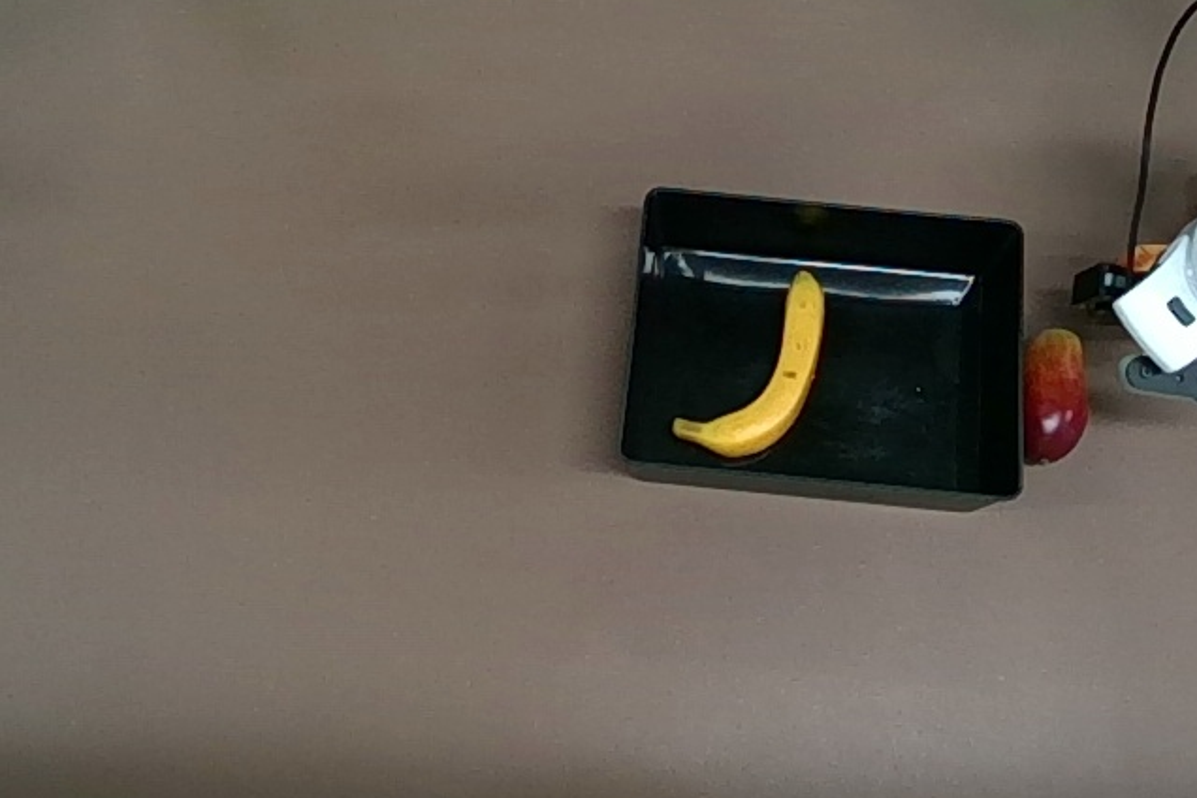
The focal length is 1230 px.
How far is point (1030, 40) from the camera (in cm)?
121.4
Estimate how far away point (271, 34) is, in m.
1.217
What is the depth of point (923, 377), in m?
1.100
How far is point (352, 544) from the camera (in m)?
1.054
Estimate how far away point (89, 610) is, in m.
1.036
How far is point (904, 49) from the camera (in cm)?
120.9
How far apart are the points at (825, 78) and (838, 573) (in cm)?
48.0
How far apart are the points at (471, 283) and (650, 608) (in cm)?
33.9
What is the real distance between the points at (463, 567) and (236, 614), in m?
0.194
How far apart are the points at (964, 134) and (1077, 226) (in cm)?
13.8
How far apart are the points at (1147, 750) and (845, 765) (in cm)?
24.6
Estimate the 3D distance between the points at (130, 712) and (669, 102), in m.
0.722
